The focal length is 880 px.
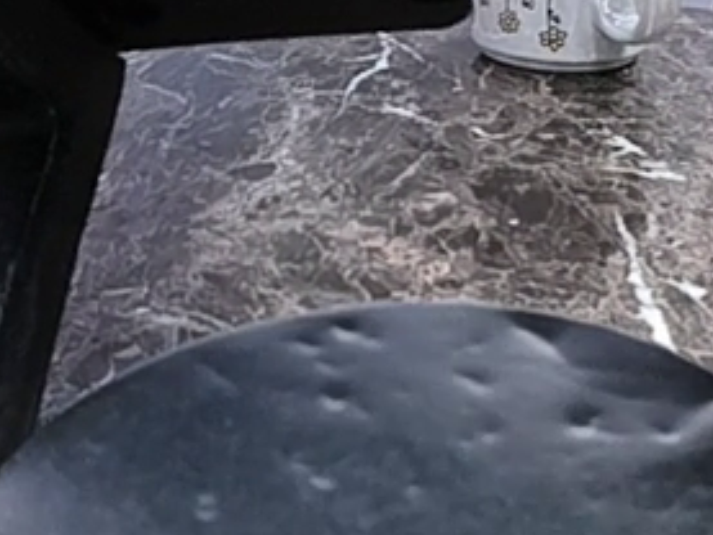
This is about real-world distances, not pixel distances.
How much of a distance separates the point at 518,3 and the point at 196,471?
34.2 centimetres

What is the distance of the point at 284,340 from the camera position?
3.56 inches

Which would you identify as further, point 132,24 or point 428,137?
point 428,137

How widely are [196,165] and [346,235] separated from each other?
7.5 cm

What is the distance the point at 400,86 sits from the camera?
37.4cm

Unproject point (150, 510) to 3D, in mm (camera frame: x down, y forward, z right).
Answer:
(20, 71, -17)

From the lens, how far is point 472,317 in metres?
0.090

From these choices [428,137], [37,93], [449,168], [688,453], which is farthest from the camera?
[428,137]

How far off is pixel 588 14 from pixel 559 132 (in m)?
0.077

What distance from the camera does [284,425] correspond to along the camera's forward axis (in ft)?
0.261

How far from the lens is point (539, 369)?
8.3 cm

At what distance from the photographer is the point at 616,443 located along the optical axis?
74mm

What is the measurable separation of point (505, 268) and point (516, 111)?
0.415ft

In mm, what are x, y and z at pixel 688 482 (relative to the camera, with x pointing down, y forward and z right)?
(18, 69, 28)

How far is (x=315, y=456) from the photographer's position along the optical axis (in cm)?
7.6

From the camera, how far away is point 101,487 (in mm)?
74

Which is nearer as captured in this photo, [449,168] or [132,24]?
[132,24]

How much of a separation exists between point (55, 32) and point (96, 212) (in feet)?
0.592

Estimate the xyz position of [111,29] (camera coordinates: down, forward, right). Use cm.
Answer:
(-3.1, 11.2, -3.3)

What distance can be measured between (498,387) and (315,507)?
22 mm

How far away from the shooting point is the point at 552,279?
23.2 centimetres

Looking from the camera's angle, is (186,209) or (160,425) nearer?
(160,425)

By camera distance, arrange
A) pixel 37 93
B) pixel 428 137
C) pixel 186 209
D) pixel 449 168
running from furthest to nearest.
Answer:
pixel 428 137, pixel 449 168, pixel 186 209, pixel 37 93
